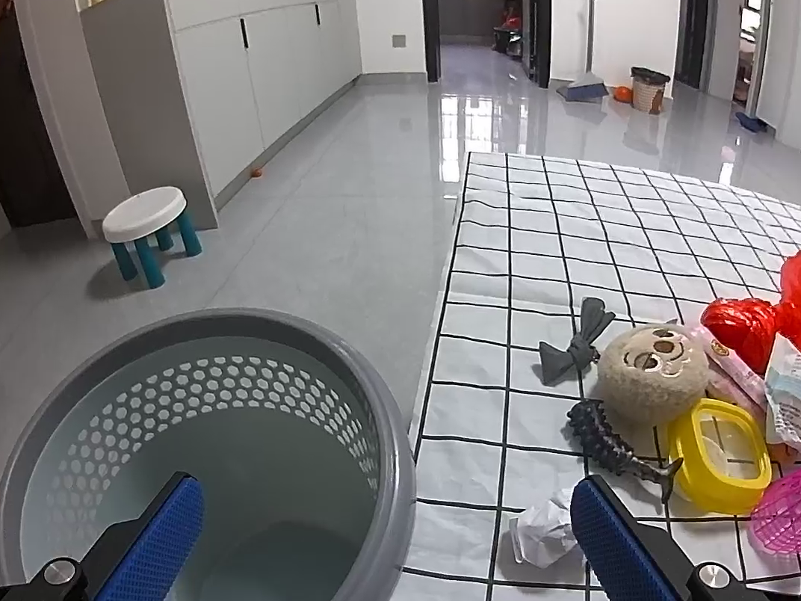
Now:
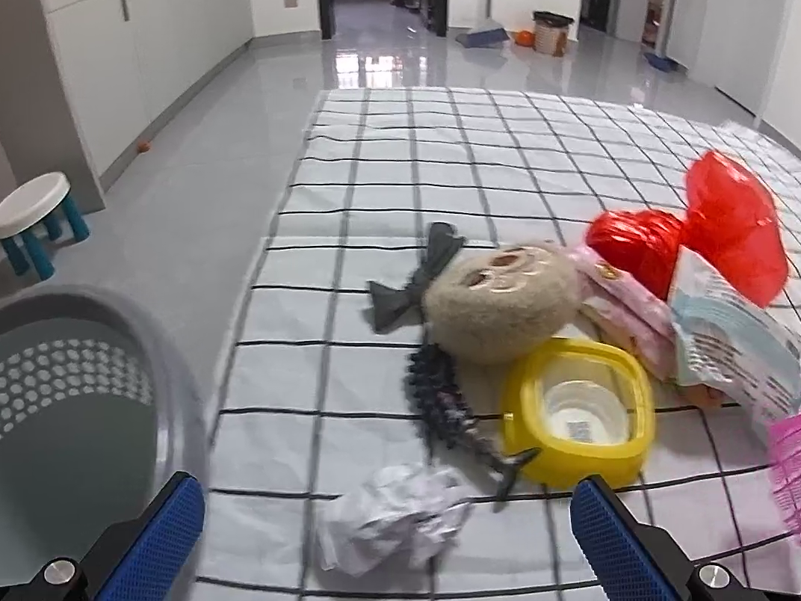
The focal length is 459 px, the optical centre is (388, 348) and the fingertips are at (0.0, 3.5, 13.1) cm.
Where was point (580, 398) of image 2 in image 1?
[719, 446]
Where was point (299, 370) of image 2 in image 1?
[487, 409]
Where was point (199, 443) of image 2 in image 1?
[409, 462]
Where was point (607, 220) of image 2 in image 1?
[720, 306]
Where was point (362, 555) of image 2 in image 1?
[549, 552]
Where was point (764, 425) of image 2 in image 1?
out of view
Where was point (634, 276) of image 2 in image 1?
[738, 353]
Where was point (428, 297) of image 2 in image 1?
[607, 371]
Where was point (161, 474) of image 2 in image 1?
[388, 483]
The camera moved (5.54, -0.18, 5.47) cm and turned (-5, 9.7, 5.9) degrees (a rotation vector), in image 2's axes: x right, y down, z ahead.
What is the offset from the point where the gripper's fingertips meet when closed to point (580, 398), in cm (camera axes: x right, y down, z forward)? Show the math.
Match in image 1: (719, 446)
Lens distortion: too large to triangulate
Estimated depth: about 19.7 cm
Right of the camera: about 8.8 cm
Down from the camera: about 2.3 cm
From the fingertips = (right, down, depth) - fingertips = (8.8, 2.3, 19.7) - (0.0, 3.5, 13.1) = (8.8, -1.2, 6.6) cm
Would the fingertips close on that exact spot? no
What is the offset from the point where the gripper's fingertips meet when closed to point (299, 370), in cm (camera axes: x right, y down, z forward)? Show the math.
Match in image 1: (487, 409)
Lens distortion: small
Without the rotation = (487, 409) rotated by (5, -9.7, -5.9) degrees = (411, 361)
Parallax in x = 411 - 299 = 112 px
Pixels from centre = 411 - 388 = 23 px
Depth = (focal length * move right - pixels from centre * move ahead) / parallax = (459 * 5.54 - 23 * 5.47) / 112 = (2542.86 - 125.81) / 112 = 2417.05 / 112 = 21.6 cm
Right of the camera = (x - centre x) * depth / focal length = (299 - 388) * 21.6 / 459 = -4.2 cm
Down from the camera = (y - centre y) * depth / focal length = (370 - 348) * 21.6 / 459 = 1.0 cm
From the fingertips = (right, down, depth) - fingertips = (-4.2, 1.0, 21.6) - (0.0, 3.5, 13.1) = (-4.2, -2.5, 8.5) cm
Would the fingertips close on that exact spot? no
